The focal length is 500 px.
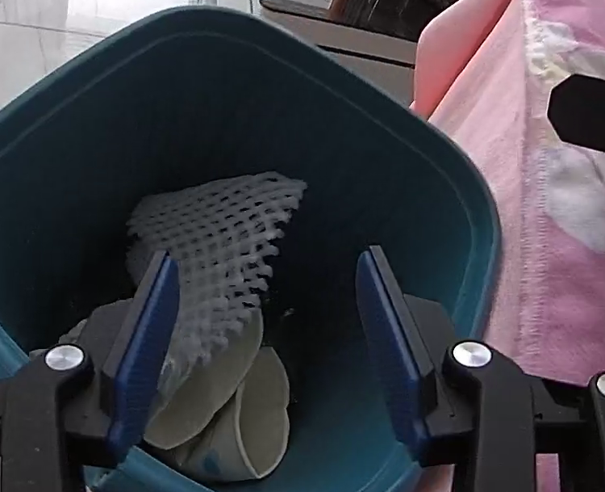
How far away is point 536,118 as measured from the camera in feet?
0.540

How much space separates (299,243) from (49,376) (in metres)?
0.182

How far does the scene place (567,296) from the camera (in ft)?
0.401

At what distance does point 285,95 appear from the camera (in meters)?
0.201

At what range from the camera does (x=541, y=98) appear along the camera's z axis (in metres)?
0.170

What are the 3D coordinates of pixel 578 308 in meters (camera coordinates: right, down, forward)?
(0.074, 0.021, 0.119)

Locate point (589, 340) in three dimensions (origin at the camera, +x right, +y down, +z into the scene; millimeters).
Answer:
(75, 29, 114)

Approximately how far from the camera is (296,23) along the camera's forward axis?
0.693 meters

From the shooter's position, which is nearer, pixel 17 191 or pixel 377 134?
pixel 17 191

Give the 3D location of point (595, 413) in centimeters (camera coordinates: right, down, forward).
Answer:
(4.6, 2.9, 6.6)

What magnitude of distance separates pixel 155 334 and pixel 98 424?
1.10 inches

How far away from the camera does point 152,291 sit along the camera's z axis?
9.9 centimetres

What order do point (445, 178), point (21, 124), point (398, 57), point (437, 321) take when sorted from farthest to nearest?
1. point (398, 57)
2. point (445, 178)
3. point (21, 124)
4. point (437, 321)

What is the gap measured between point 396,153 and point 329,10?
0.651 meters

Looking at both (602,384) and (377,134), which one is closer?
(602,384)

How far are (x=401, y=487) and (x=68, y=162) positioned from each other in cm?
16.2

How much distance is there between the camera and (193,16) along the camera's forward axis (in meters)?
0.178

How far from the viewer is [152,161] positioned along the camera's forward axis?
0.218m

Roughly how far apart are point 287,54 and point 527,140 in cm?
10.0

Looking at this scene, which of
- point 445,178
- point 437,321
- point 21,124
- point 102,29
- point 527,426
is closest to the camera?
point 527,426

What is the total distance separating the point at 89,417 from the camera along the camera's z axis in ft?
0.228

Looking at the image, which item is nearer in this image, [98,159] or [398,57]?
[98,159]

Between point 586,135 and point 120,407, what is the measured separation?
0.104 meters
